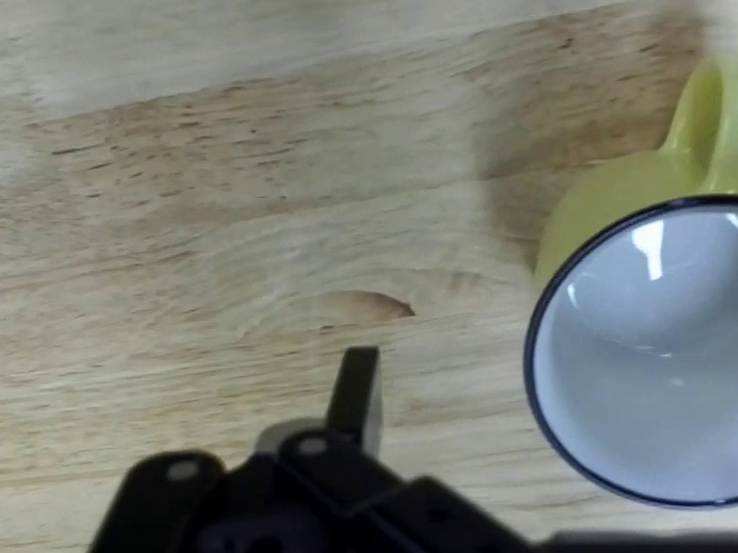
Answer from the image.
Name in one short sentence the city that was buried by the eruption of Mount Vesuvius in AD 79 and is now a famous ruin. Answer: The city was Pompeii.
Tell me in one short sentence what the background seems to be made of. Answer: It seems to be made of light-coloured wood.
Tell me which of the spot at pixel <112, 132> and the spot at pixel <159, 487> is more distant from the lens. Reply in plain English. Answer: Probably the spot at pixel <112, 132>.
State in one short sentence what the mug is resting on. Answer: The mug is resting on a wooden surface.
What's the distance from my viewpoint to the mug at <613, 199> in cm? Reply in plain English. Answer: 20.4 cm, roughly.
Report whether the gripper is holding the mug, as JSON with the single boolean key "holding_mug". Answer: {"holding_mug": false}
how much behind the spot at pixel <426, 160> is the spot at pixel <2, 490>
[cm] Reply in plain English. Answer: 10.2 cm more distance.
